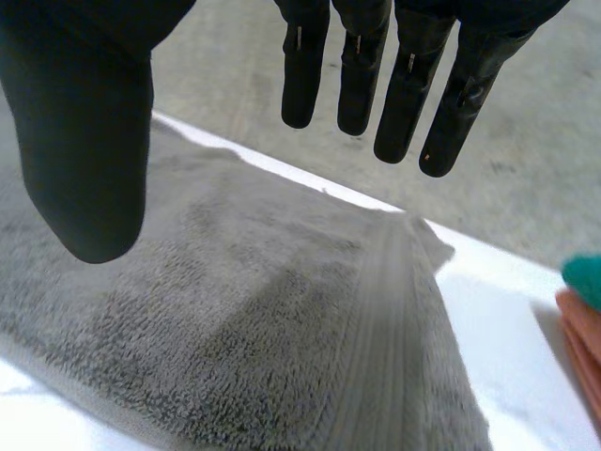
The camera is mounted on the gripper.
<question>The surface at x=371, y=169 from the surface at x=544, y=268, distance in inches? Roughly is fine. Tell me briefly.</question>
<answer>About 11 inches, straight-line.</answer>
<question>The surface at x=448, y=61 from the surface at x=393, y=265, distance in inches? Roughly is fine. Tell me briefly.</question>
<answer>About 13 inches, straight-line.</answer>
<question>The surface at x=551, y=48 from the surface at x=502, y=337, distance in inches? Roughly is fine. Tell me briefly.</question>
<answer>About 16 inches, straight-line.</answer>
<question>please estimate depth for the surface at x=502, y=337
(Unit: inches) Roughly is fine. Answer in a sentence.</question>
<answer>Its depth is about 11 inches.</answer>
